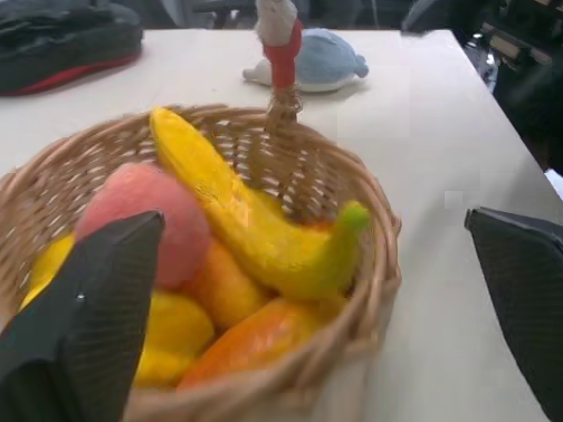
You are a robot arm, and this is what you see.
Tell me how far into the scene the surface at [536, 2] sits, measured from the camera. 23.4 centimetres from the camera.
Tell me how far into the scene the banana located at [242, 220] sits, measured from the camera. 23.4 centimetres from the camera.
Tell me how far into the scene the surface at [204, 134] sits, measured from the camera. 27.4 centimetres from the camera.
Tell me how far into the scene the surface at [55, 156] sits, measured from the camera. 23.2 centimetres from the camera.
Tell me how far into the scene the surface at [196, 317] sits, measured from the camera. 21.7 centimetres from the camera.
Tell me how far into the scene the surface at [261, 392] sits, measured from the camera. 12.6 centimetres from the camera.
